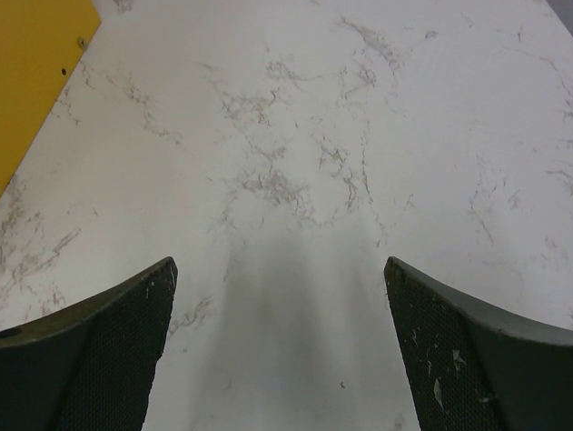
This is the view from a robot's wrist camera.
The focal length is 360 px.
Operator: Which one is more distant from the lens: point (417, 15) or point (231, 330)? Tell me briefly.
Robot: Comparing point (231, 330) and point (417, 15), the more distant object is point (417, 15).
Operator: Point (321, 159) or point (131, 25), farther from camera? Tell me briefly.
Robot: When point (321, 159) and point (131, 25) are compared by camera distance, the farther is point (131, 25).
Operator: Which object lies further away from the lens, point (219, 169) or point (529, 87)? Tell me briefly.
Robot: Depth comparison of point (219, 169) and point (529, 87): the farther is point (529, 87).
Operator: What is the distance between the camera and point (149, 357)? Answer in metres. No need to be exact. Tell me briefly.
Robot: Point (149, 357) is at a depth of 0.12 metres.
Operator: Give me the direct distance from point (417, 15) to point (219, 169). Answer in metres. No need to be exact. Tell me briefly.
Robot: The actual distance between point (417, 15) and point (219, 169) is close to 0.22 metres.
